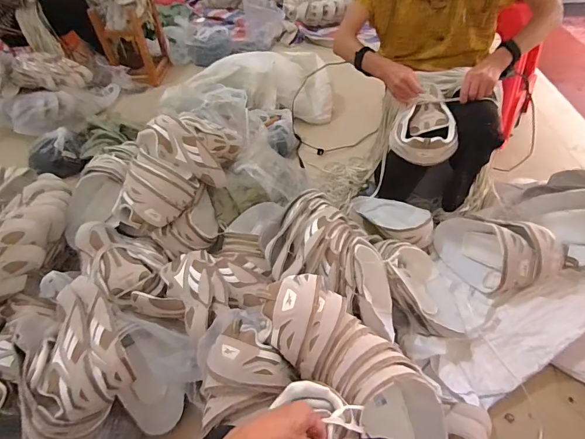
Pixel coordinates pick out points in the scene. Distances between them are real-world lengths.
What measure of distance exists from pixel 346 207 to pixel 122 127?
3.395 ft

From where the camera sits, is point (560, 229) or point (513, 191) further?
point (513, 191)

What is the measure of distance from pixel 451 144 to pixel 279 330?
2.053 feet

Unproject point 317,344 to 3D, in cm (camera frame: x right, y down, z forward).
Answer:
(4.1, 20.1, 60.4)

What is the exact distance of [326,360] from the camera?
605mm

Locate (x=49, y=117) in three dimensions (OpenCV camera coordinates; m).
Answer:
(-1.140, -0.476, 1.760)

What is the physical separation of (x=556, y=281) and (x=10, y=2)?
2624 mm

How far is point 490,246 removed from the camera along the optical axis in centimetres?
98.7

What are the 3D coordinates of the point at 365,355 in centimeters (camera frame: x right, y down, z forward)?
(11.7, 21.8, 60.3)

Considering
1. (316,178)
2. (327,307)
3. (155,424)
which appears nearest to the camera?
(327,307)

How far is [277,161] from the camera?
132.0cm

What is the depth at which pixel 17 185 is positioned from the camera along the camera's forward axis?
113.7 cm

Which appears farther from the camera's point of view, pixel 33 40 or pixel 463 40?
pixel 33 40

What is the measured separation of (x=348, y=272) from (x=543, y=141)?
1.079 metres

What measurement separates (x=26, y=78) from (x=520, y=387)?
7.559 ft

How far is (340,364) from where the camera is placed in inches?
23.61

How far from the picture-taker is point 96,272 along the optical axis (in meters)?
0.895

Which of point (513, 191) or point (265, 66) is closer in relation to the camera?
point (513, 191)

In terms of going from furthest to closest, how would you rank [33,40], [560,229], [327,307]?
[33,40] → [560,229] → [327,307]

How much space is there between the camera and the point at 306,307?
2.009ft

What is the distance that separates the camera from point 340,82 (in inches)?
71.38

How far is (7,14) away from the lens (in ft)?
6.407

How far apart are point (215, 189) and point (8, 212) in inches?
22.12
